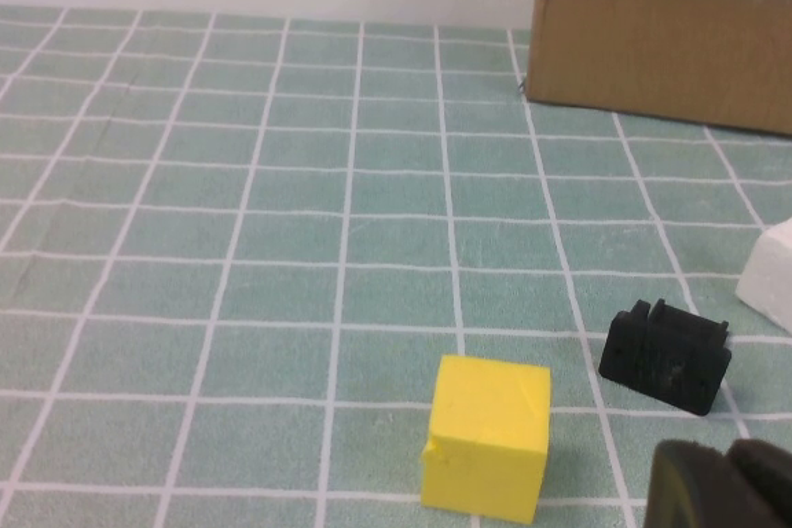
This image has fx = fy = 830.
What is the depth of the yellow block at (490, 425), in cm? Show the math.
Physical size ≈ 4.8 cm
Endpoints: (475, 514), (502, 361)
Apparent size = sqrt((502 - 475)^2 + (514 - 361)^2) = 155 px
Depth = focal length * physical size / apparent size = 830 * 4.8 / 155 = 25.7 cm
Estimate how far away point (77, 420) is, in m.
0.286
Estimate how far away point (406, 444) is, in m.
0.282
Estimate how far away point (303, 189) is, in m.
0.403
